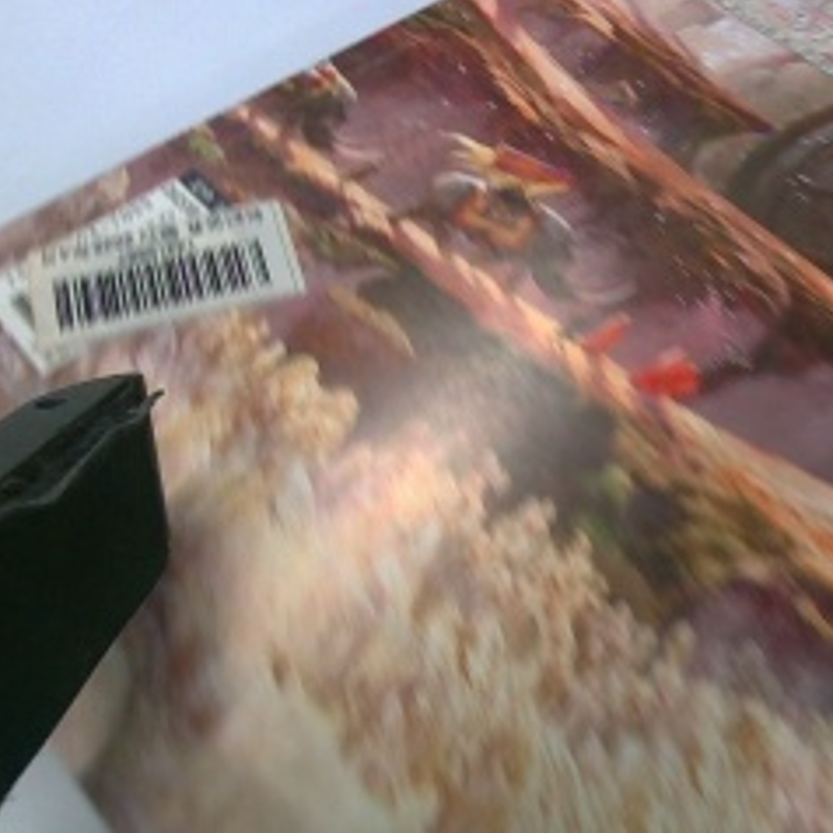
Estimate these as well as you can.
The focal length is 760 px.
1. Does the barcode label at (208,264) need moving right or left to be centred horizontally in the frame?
right
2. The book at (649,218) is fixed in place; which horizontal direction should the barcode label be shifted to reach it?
right
